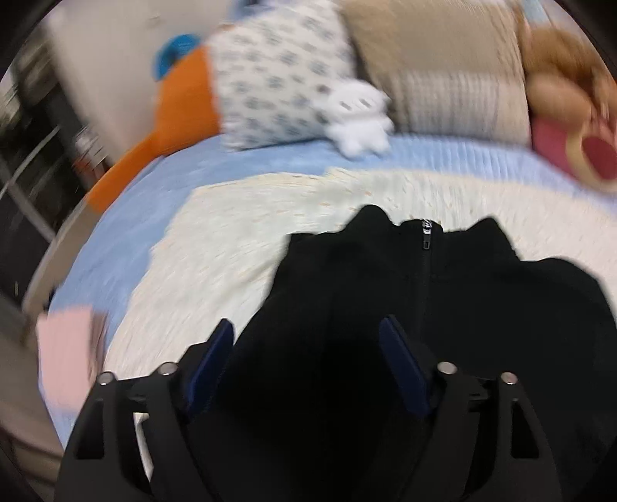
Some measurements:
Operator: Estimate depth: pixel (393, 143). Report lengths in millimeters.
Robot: 416 mm
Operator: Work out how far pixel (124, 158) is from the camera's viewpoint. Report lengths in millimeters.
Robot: 720 mm
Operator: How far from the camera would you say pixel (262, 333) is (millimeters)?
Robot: 204 mm
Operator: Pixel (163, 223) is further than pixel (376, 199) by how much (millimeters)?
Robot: 164 mm
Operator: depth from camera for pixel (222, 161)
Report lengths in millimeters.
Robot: 595 mm
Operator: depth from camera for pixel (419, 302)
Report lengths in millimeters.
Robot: 190 mm
